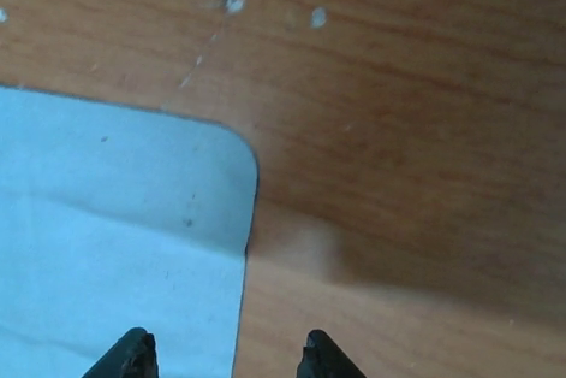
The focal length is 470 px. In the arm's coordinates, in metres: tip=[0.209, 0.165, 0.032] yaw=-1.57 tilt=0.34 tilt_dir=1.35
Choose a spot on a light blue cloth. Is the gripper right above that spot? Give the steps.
Light blue cloth: at (37, 224)
Where the gripper would land: (259, 282)
Gap right in the image ≈ -0.064 m
Gap up in the image ≈ 0.007 m
Image right, in the arm's axes = (cos(yaw), sin(yaw)) = (cos(-1.57), sin(-1.57)) = (0.001, -1.000)
Image up, in the arm's axes = (-sin(yaw), cos(yaw)) = (1.000, 0.001)
Move = gap right · image right + gap up · image up = -0.064 · (0.001, -1.000) + 0.007 · (1.000, 0.001) = (0.007, 0.064) m
Goal = tip + move = (0.209, 0.165) + (0.007, 0.064) = (0.216, 0.229) m
Length of the move = √(0.007² + 0.064²) = 0.064 m
Lined up (within 0.02 m)? 0.064 ≥ 0.02, so no
